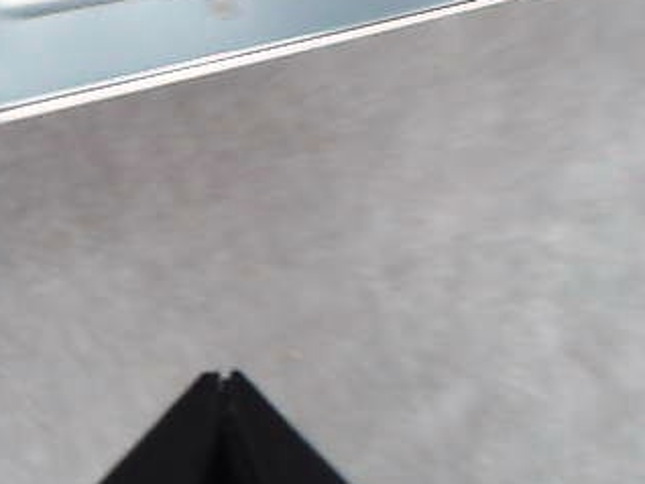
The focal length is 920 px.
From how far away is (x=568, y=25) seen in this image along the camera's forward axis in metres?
0.36

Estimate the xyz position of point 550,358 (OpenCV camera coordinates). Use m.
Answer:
(0.079, 0.041, 0.335)

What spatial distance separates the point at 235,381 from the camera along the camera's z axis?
0.422 ft

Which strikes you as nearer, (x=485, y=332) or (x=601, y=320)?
(x=485, y=332)

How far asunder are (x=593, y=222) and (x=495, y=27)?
3.24 inches

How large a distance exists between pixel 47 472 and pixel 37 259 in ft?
0.17

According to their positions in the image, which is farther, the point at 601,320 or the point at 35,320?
the point at 601,320

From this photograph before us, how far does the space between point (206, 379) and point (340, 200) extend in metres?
0.16

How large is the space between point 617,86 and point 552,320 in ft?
0.34

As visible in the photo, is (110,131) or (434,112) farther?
(434,112)

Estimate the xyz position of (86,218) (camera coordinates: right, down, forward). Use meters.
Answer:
(-0.061, -0.006, 0.235)

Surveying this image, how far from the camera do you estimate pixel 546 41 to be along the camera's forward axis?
353 millimetres

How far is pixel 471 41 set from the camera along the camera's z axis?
0.33 m

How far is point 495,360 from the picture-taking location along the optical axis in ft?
1.05

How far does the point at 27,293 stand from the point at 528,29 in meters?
0.21

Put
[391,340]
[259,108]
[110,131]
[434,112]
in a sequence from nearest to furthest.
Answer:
[110,131] → [259,108] → [391,340] → [434,112]

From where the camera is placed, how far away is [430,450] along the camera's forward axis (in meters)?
0.30

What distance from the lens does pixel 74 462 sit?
8.88 inches

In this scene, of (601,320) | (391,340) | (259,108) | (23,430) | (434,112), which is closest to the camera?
(23,430)

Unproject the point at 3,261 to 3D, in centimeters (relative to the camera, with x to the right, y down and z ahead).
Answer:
(-7.8, 0.5, 22.0)

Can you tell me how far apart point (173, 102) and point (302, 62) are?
1.90 inches

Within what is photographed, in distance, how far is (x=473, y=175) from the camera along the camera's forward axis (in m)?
0.32

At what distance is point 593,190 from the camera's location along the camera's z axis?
0.36 m
